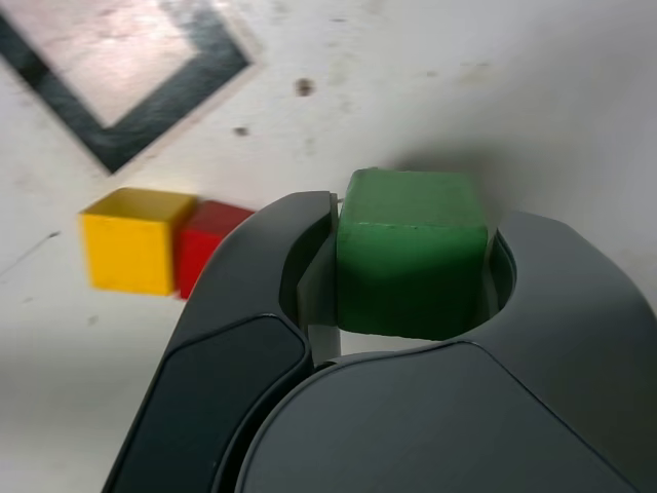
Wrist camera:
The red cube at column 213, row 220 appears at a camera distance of 20 centimetres.
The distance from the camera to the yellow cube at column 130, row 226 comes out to 19 centimetres.
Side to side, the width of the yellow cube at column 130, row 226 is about 4 centimetres.
